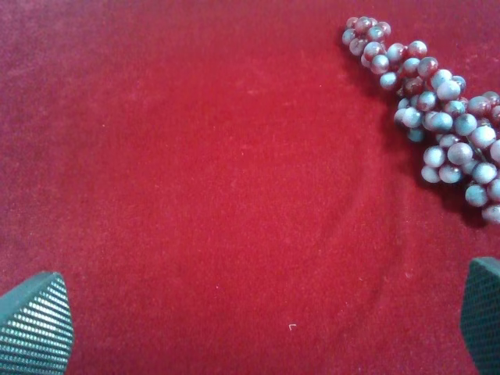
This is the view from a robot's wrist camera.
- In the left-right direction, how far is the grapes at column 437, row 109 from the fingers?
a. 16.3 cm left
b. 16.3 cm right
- b.
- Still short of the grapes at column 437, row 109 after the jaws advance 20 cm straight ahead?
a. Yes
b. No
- a.
